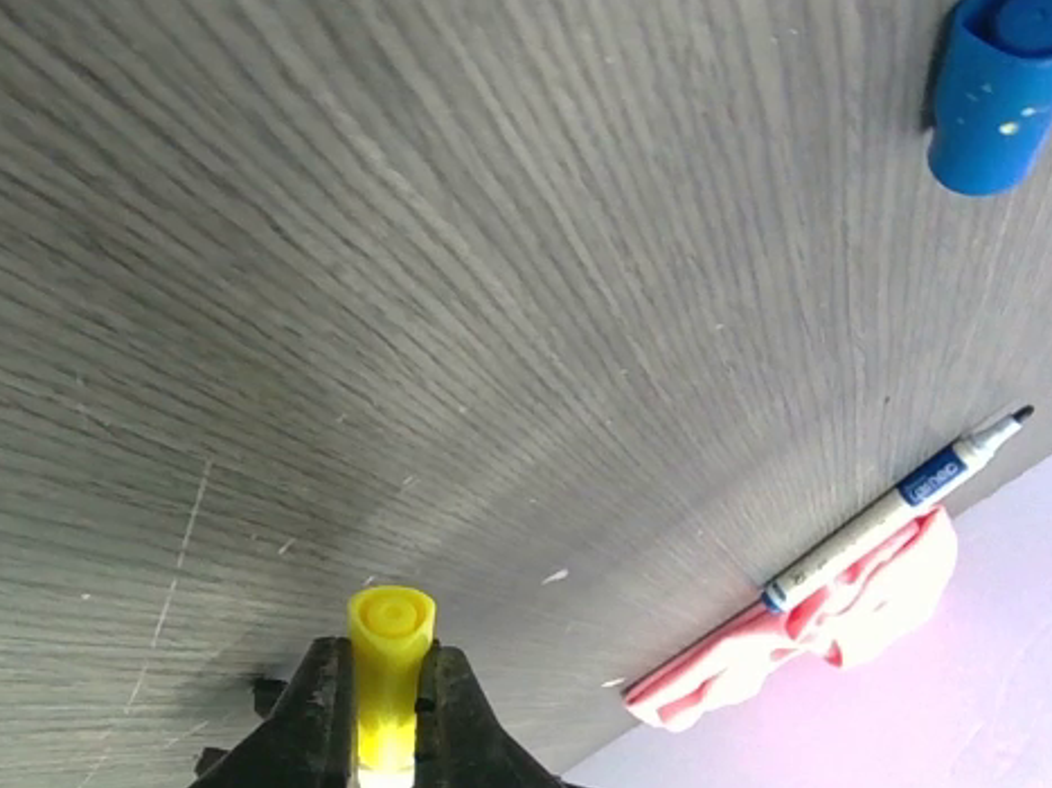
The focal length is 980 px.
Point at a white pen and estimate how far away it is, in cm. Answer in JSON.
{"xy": [963, 458], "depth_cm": 39.9}
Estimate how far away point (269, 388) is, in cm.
11.6
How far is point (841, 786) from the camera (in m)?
0.71
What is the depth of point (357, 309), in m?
0.11
